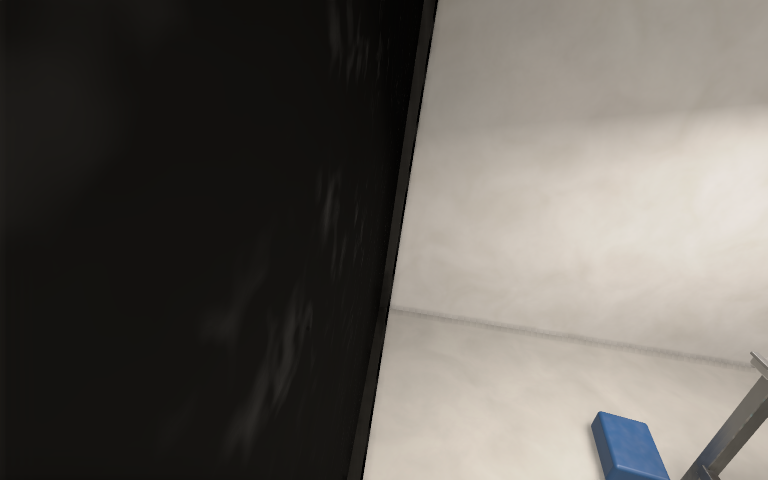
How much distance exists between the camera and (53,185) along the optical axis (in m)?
0.067

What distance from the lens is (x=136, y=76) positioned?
0.270 ft

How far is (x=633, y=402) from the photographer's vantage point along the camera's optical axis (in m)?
2.448

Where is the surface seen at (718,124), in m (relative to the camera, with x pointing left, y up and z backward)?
(-1.883, 0.650, -2.195)

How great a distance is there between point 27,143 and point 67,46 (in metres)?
0.018

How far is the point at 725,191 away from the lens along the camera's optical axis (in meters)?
2.354

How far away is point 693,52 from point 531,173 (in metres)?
0.988

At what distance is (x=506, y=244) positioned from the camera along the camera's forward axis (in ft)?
8.715

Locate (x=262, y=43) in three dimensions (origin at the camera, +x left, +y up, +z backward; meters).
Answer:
(0.044, 0.072, -0.142)

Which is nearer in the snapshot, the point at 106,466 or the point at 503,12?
the point at 106,466

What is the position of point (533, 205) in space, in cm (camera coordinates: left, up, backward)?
(-96.4, 22.2, -251.5)

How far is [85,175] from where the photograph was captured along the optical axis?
7.3 centimetres

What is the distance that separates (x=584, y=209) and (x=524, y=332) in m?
1.021

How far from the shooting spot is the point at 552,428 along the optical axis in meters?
2.200

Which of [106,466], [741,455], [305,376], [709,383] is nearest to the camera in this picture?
[106,466]

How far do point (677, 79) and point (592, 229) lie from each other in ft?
3.082

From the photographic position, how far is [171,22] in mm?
91

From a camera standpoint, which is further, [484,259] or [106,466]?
[484,259]

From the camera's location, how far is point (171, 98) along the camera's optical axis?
95mm

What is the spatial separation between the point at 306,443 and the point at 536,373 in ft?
8.258

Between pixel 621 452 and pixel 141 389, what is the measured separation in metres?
2.461

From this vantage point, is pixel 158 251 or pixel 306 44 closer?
pixel 158 251

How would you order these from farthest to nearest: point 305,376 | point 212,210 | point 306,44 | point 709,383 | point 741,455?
point 709,383 > point 741,455 > point 305,376 > point 306,44 > point 212,210
